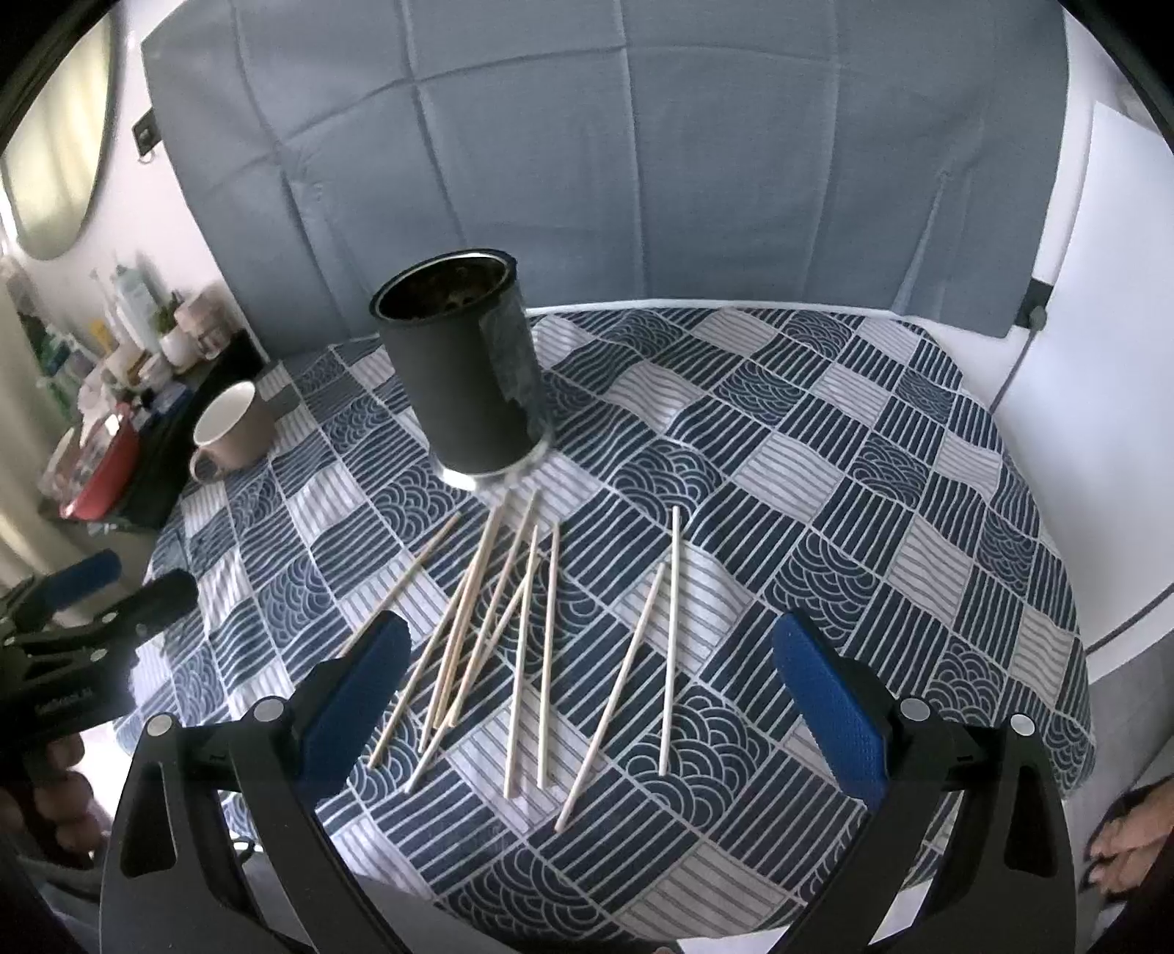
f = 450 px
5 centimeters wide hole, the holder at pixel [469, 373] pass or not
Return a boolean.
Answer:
false
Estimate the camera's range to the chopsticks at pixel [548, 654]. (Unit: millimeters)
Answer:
The camera is 280 millimeters from the chopsticks at pixel [548, 654].
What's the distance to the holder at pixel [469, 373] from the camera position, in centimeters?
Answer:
28.7 centimeters, roughly.
